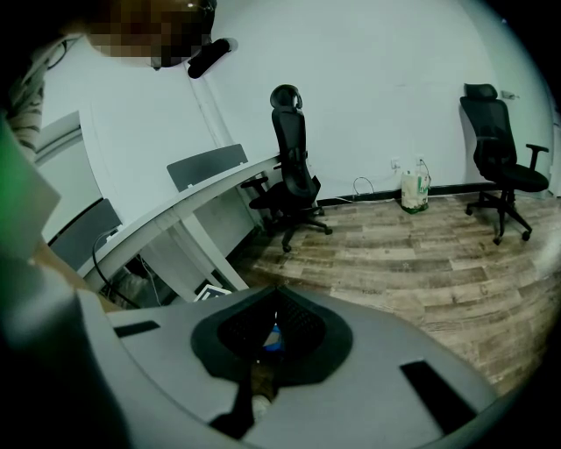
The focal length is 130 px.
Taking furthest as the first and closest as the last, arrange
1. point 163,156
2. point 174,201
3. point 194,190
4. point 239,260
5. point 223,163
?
point 239,260 > point 223,163 > point 163,156 > point 194,190 > point 174,201

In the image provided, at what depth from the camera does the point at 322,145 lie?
1.166 metres

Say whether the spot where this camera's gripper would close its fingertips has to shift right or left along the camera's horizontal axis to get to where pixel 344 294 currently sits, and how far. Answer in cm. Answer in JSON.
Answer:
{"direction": "right", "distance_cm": 36.4}

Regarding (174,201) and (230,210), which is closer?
(174,201)

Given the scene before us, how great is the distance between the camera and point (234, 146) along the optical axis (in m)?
1.187

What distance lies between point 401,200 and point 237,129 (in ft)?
6.047

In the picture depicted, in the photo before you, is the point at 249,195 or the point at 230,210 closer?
the point at 230,210

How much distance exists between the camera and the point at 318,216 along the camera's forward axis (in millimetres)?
1416

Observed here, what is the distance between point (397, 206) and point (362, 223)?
43.3cm

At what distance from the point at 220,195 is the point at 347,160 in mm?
1291

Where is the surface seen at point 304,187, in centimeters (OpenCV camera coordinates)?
(18.6, -25.4, 93.1)

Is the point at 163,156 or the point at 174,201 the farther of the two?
the point at 163,156

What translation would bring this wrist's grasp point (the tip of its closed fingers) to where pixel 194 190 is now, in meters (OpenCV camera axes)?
(-0.271, -0.157, 0.282)

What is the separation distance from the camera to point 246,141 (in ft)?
4.426

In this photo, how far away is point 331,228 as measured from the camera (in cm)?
115.0

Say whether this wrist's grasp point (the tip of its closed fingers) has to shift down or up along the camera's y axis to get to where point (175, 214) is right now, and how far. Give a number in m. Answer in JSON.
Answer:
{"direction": "up", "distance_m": 0.079}

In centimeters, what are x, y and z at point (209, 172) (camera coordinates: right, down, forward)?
(-57.6, -41.4, 98.7)

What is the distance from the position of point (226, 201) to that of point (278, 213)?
69.8cm

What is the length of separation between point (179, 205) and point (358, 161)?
1.421 m

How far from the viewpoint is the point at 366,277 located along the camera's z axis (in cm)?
64.7

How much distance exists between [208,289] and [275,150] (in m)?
1.436

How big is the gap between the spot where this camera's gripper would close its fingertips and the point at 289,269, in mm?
885

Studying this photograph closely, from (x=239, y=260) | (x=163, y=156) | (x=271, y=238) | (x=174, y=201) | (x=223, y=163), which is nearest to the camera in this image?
(x=174, y=201)

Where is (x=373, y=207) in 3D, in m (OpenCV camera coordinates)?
(0.945, -0.150, 1.153)

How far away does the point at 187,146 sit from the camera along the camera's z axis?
0.923m

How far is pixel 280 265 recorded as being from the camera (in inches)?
39.69

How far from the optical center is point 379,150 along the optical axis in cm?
95.9
